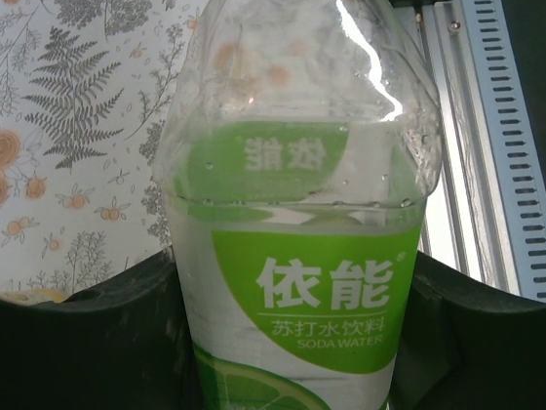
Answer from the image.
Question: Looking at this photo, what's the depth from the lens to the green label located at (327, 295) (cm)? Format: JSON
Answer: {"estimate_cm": 7.3}

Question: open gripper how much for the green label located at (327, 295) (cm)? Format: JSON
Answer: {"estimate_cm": 3.5}

